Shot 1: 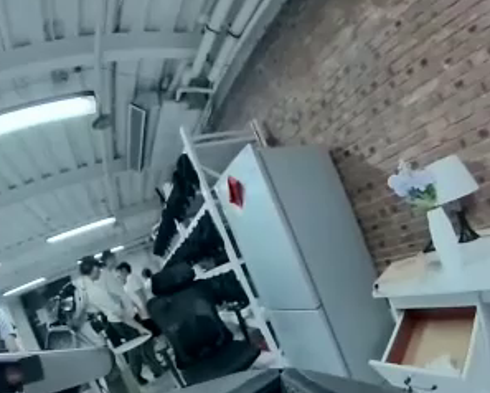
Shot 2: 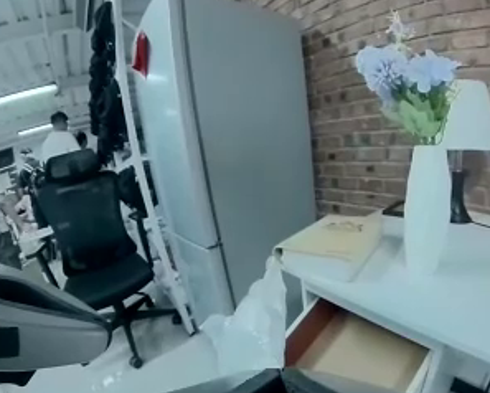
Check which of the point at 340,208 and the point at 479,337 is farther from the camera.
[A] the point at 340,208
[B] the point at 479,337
A
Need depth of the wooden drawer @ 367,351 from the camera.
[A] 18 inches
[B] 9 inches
A
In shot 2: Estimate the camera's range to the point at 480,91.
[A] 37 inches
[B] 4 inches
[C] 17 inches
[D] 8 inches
C
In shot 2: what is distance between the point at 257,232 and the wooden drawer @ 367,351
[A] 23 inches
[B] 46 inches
A
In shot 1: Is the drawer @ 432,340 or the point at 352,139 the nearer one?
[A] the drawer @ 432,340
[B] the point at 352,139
A
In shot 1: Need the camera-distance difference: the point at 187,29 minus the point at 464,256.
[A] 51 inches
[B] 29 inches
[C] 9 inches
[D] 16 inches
A
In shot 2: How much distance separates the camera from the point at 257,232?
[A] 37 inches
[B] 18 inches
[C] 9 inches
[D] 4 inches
A
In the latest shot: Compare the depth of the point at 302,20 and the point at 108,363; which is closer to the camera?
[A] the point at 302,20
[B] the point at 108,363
A
